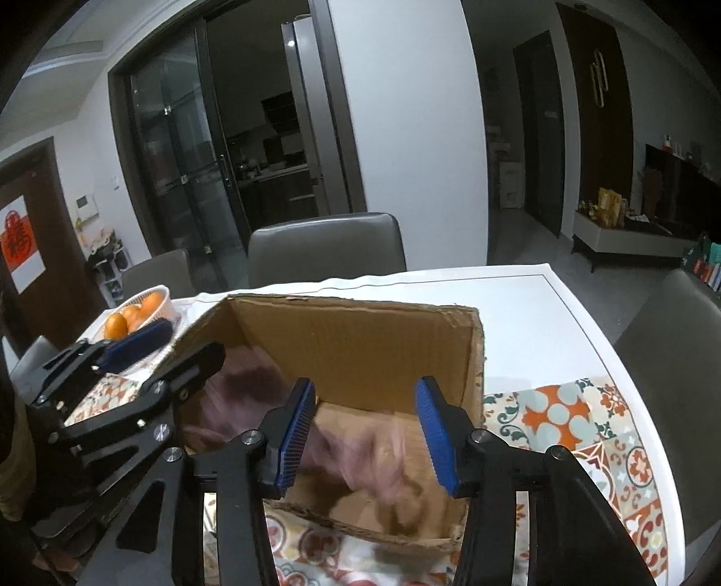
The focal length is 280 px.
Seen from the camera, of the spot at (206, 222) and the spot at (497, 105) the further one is the spot at (497, 105).
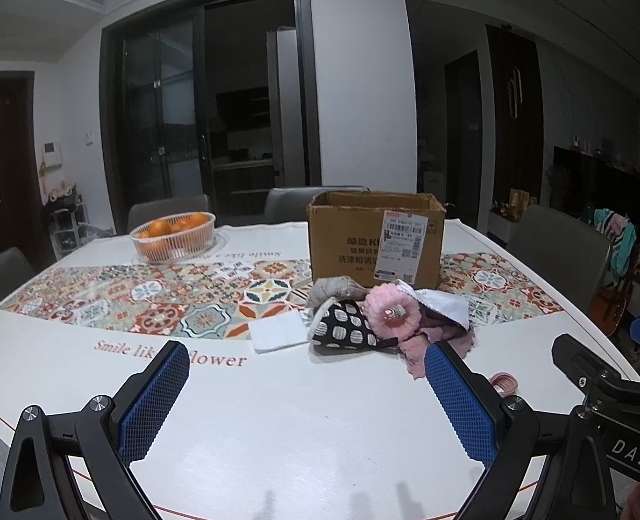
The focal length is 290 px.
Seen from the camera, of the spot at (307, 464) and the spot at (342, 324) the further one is the spot at (342, 324).
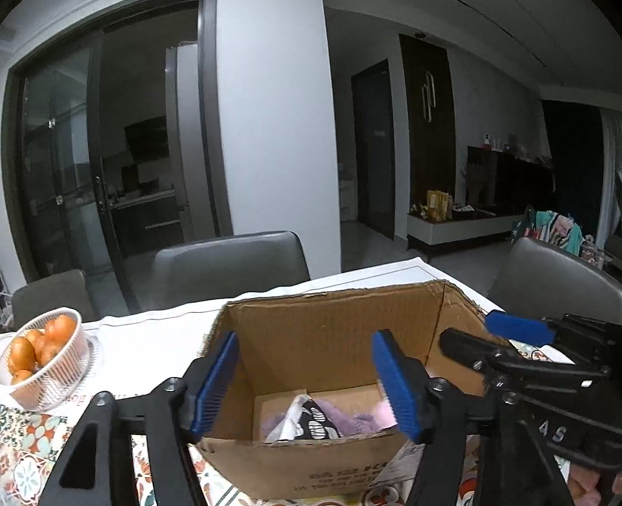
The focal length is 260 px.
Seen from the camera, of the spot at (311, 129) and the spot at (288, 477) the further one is the spot at (311, 129).
